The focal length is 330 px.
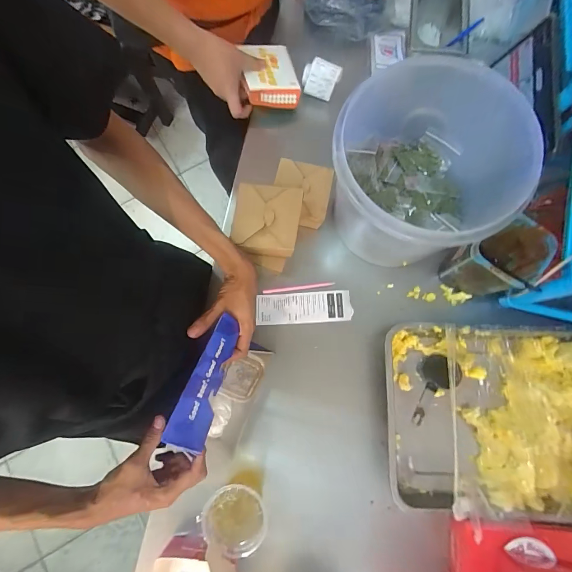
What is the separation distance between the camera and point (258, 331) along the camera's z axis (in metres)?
0.592

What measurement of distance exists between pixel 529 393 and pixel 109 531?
1.550 m

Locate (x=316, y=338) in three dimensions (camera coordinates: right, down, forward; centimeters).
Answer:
(5.5, 9.5, 59.3)

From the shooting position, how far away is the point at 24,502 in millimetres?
364

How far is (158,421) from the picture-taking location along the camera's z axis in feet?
1.376

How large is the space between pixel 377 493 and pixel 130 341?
46.2 cm

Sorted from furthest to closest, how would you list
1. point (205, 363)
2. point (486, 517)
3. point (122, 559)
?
point (122, 559) → point (486, 517) → point (205, 363)

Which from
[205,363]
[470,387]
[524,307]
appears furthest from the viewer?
[470,387]

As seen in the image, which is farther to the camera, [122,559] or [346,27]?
[122,559]

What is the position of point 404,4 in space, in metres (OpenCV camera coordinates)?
(0.258, -0.613, 0.710)

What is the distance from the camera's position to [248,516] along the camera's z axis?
0.457 meters

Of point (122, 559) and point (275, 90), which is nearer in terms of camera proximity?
point (275, 90)

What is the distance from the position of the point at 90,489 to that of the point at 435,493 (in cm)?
50.8

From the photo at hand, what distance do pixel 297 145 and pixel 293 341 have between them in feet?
1.625

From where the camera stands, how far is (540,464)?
49.0cm

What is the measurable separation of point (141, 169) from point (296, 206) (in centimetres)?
21.7

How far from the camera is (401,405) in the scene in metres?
0.564

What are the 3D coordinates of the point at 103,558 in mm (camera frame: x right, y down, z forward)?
(-703, 1048, 1252)

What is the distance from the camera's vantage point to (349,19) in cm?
69.3

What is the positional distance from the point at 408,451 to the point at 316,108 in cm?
68.8

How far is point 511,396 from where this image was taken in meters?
0.547

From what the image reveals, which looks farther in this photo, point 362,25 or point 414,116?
point 362,25

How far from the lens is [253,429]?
0.575m
